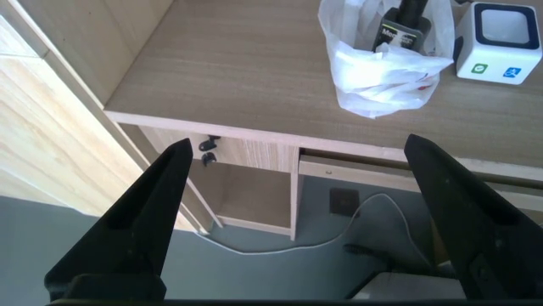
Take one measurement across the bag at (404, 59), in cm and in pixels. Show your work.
Actual span ≈ 15.4 cm
Edge pixels: (329, 59), (451, 59)
Apparent span = 451 − 329 = 122 px
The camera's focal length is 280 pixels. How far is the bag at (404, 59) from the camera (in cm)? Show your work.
Distance from the camera = focal length × actual span ÷ apparent span = 280 × 15.4 ÷ 122 = 35.3 cm
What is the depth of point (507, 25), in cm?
42.1
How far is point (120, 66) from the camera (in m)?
0.443
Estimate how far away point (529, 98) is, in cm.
41.9
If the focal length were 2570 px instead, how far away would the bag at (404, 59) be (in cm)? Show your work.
Distance from the camera = focal length × actual span ÷ apparent span = 2570 × 15.4 ÷ 122 = 324.4 cm
